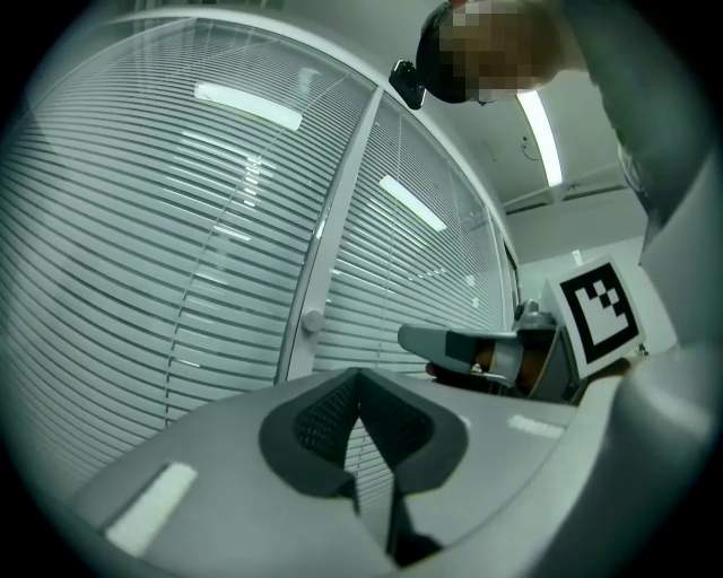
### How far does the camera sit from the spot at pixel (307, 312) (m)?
0.240 m.

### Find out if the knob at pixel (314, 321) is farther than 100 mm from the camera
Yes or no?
Yes.

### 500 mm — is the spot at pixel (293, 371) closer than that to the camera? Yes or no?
Yes.

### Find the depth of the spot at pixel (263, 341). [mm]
215 mm.

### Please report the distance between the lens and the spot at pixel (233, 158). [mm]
212 mm.

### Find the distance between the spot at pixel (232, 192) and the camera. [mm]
211 mm.

